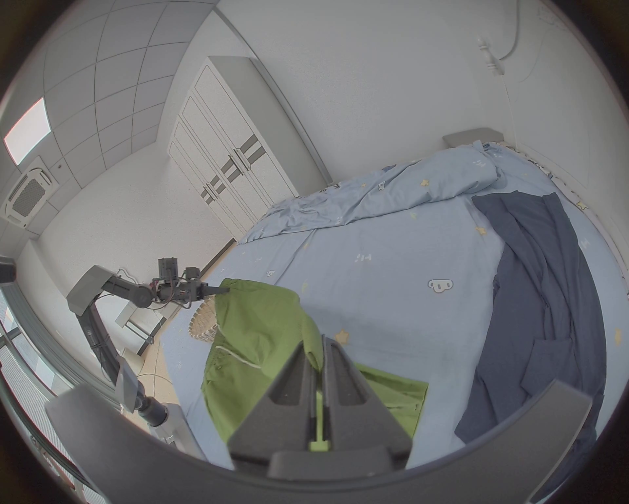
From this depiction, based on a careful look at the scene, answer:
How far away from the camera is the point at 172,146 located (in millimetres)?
1556

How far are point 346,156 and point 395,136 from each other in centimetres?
49.2

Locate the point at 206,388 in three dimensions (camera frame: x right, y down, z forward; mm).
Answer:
(-263, 331, 303)

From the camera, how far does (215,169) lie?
5.225ft

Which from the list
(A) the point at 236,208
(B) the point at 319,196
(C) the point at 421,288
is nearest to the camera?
(C) the point at 421,288

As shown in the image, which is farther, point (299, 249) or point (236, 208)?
point (236, 208)

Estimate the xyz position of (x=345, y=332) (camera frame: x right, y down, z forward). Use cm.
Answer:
(6.8, 17.1, 33.9)

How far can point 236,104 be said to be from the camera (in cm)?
99.3

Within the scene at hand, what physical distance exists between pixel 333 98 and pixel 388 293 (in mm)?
1626

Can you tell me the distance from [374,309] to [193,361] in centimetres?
67.8

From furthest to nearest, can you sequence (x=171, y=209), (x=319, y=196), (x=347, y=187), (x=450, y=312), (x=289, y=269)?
(x=171, y=209)
(x=319, y=196)
(x=347, y=187)
(x=289, y=269)
(x=450, y=312)

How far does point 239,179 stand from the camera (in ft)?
5.132

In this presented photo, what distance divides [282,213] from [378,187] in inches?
24.03

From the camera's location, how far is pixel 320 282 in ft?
1.666

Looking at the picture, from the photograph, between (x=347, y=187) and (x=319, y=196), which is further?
(x=319, y=196)

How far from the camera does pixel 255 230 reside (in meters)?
1.212

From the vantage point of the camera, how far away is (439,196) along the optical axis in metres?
0.478

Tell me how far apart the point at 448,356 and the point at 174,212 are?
143.81 inches

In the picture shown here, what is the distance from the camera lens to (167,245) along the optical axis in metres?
2.401

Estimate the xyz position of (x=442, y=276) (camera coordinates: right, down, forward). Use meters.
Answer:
(0.275, 0.052, 0.309)

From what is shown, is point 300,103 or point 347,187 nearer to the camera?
point 347,187

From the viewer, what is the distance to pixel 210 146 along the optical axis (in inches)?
54.82

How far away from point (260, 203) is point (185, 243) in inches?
80.60
